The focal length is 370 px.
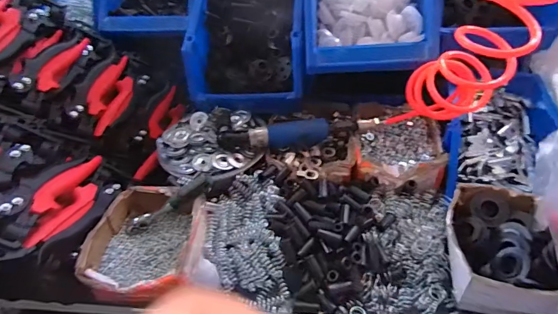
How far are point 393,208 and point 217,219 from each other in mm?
252

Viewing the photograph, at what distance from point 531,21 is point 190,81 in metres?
0.473

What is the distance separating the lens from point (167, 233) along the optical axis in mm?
538

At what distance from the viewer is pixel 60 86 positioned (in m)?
0.581

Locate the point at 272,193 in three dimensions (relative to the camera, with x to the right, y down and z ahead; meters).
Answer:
(-0.010, 0.052, 0.537)

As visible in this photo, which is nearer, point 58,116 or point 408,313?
point 408,313

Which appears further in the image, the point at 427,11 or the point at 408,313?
the point at 427,11

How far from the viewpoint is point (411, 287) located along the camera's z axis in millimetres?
469

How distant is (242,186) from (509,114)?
435 millimetres

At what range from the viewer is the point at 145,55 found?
31.06 inches

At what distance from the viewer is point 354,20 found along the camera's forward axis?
0.605m

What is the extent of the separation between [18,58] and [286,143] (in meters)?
0.414

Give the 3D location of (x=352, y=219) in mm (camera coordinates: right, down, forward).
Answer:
(102, 86, 524)

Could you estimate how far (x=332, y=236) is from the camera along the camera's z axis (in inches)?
19.49

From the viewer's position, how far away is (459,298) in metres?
0.445

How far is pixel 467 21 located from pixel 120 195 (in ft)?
2.083

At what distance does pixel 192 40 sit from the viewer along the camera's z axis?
23.89 inches

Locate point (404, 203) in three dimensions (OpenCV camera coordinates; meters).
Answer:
(0.182, 0.066, 0.544)

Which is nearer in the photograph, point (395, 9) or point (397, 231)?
point (397, 231)

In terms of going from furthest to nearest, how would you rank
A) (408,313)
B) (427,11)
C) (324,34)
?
(324,34)
(427,11)
(408,313)

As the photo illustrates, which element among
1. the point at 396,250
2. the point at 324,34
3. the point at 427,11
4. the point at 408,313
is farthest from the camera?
the point at 324,34

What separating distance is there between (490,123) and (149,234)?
1.783 feet

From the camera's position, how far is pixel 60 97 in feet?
1.906
